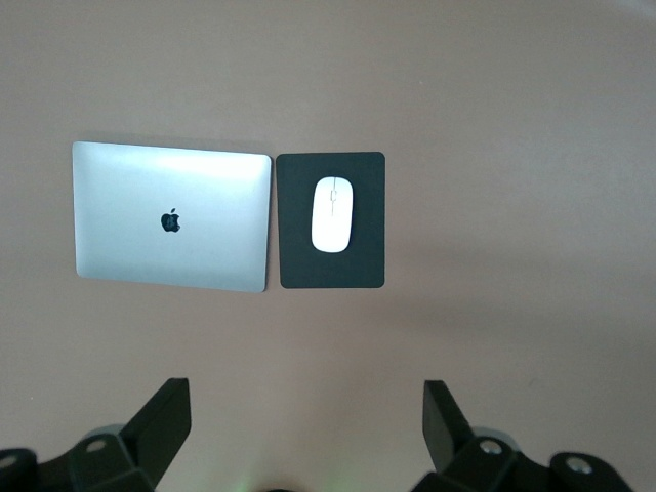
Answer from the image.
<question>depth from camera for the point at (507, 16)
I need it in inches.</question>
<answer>About 22.0 inches</answer>
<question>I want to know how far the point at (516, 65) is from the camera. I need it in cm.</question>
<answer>About 57.0 centimetres</answer>
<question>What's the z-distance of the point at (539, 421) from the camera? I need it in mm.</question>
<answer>About 660 millimetres</answer>
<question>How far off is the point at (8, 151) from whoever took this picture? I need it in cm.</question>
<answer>About 60.5 centimetres</answer>
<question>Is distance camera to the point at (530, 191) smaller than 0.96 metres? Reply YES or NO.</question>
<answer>YES</answer>
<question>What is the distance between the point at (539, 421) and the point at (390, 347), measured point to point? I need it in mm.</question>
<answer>About 285 millimetres</answer>
